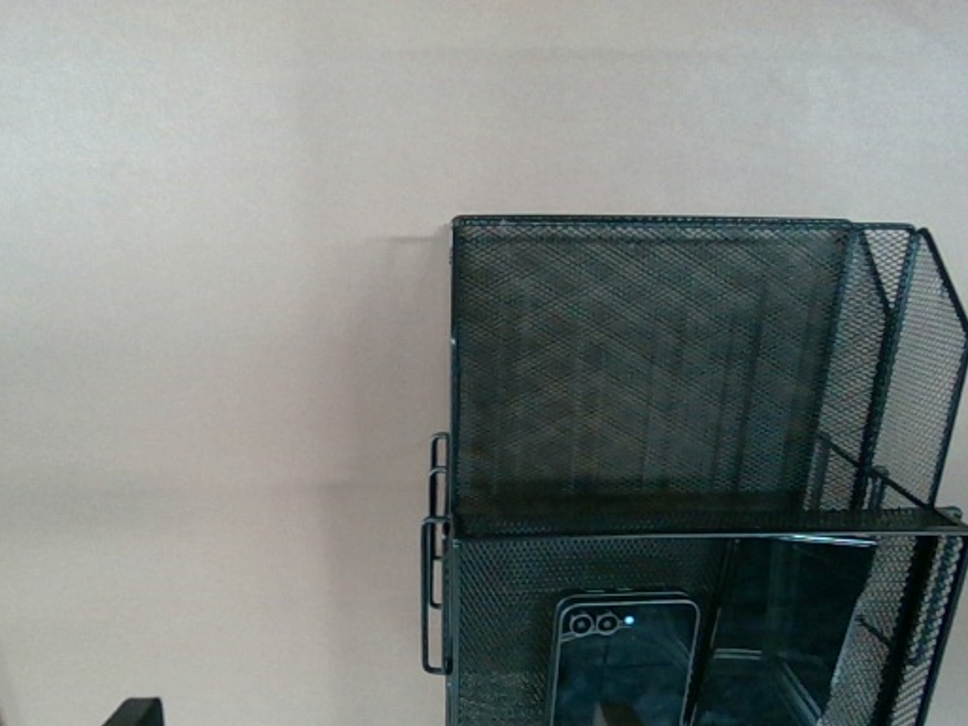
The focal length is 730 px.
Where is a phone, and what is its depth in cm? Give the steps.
Pixel: (621, 642)
Edges: (551, 664), (691, 664)
Size in the image = 691 − 551 = 140 px
Physical size ≈ 7.3 cm
Distance from the camera = focal length × physical size / size in the image = 730 × 7.3 / 140 = 38.1 cm
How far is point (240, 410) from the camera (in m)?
0.468
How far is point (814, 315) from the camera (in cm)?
45.1
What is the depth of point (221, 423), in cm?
47.1
